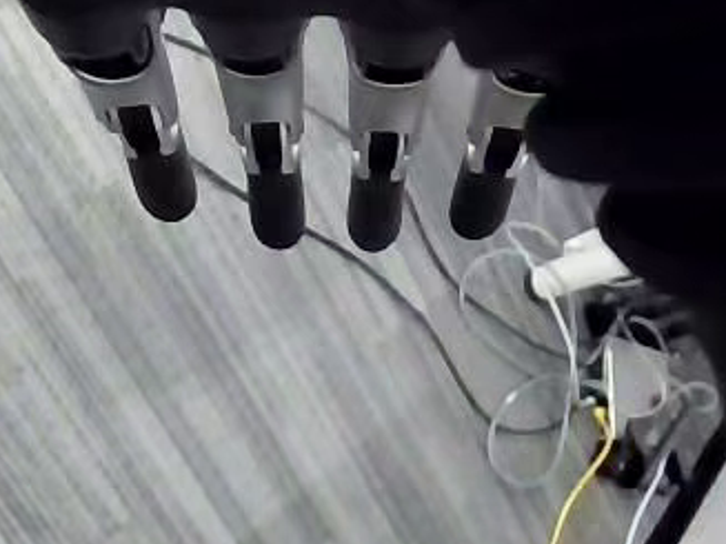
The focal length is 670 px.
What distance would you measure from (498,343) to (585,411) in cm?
20.2

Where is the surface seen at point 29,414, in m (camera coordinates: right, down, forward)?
(-0.295, 0.127, 0.607)

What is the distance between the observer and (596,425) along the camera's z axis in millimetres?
1021

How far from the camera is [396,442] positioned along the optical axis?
812 millimetres

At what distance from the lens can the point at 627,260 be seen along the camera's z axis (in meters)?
0.07

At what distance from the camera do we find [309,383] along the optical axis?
0.77 meters

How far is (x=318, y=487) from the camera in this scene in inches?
29.11

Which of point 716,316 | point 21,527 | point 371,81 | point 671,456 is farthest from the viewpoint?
point 671,456

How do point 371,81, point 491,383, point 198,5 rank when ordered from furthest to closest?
point 491,383, point 371,81, point 198,5

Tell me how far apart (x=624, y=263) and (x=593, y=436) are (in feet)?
3.40

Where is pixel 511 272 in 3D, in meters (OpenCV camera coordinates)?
(0.224, 0.001, 1.004)

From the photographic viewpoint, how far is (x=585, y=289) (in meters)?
1.09

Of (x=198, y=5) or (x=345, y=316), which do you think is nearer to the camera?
(x=198, y=5)

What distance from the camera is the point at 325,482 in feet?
2.45

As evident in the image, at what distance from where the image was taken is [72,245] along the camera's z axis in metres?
0.67

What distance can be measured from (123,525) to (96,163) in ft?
1.16

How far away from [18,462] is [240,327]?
24.7cm

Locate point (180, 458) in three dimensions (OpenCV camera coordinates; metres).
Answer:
(-0.181, 0.187, 0.667)

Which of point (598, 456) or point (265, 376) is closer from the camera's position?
point (265, 376)

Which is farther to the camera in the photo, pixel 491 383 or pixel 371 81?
pixel 491 383

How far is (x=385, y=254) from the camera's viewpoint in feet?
2.89

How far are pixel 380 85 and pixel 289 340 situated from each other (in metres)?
0.65

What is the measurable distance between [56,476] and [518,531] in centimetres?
58.3
